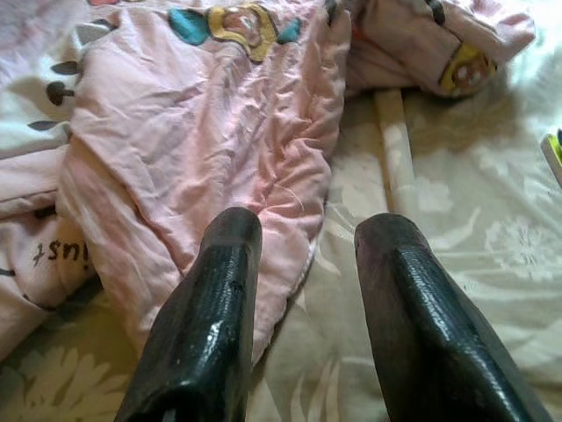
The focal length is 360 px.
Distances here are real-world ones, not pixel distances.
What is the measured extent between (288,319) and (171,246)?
9.4cm

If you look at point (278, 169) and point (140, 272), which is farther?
point (278, 169)

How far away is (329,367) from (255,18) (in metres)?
0.32

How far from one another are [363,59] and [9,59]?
389mm

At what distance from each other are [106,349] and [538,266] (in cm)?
31.9

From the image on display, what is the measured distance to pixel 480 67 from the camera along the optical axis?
13.64 inches

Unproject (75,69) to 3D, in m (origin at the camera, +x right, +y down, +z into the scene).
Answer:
(-0.175, -0.118, 0.295)

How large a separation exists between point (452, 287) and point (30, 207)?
26.3 cm

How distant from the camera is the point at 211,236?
3.37 inches

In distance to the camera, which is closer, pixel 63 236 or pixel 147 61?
pixel 63 236

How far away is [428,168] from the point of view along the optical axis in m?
0.33

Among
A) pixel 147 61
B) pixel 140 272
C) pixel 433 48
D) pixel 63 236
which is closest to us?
pixel 140 272

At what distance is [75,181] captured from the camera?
21.4 cm

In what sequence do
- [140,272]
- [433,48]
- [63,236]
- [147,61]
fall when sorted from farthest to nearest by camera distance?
[433,48]
[147,61]
[63,236]
[140,272]

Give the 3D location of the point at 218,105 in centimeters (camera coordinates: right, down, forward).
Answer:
(-5.3, -8.6, 28.9)

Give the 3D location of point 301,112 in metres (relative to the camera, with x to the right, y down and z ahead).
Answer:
(0.015, -0.083, 0.300)

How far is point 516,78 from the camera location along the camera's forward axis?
1.344 ft

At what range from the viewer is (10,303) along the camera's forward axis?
0.21m

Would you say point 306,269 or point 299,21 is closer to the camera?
point 306,269

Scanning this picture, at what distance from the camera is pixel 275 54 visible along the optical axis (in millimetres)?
333

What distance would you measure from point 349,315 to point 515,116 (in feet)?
0.98

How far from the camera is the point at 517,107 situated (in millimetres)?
383

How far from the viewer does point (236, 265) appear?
0.229 feet
